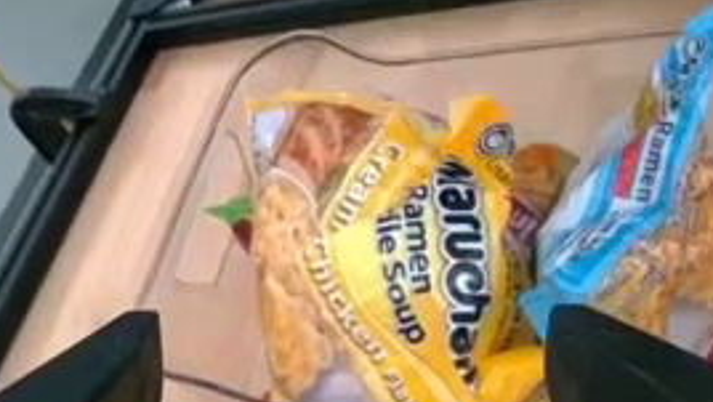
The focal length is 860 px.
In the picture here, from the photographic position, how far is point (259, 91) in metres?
0.530

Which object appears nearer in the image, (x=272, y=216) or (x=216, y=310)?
(x=272, y=216)

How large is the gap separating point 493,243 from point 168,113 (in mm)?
325

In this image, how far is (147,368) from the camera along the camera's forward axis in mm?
95

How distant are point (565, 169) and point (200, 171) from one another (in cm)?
23.6

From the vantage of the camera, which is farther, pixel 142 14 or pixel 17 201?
pixel 17 201

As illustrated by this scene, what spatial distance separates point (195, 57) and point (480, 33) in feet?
0.651

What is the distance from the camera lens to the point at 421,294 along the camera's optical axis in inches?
10.92

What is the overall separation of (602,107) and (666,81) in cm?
13.2

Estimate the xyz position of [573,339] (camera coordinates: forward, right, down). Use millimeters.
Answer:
(101, 24, 16)

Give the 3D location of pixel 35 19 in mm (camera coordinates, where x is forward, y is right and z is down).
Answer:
(2556, -989, -558)

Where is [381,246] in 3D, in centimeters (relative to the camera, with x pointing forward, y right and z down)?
(28.6, 0.7, 1.5)

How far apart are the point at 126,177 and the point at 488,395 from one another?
0.325m

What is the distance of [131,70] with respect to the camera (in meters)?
0.577

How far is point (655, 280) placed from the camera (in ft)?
0.853

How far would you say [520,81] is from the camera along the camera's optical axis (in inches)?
18.04

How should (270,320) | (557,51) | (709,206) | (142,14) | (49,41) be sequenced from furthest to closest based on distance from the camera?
(49,41) → (142,14) → (557,51) → (270,320) → (709,206)

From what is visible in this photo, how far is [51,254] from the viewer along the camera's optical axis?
506mm

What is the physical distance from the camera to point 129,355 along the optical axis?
0.089m

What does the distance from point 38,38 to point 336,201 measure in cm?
242.9

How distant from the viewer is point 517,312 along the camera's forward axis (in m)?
0.277

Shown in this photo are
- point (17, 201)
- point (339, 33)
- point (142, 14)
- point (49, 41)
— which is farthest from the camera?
point (49, 41)

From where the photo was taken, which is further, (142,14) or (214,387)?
(142,14)
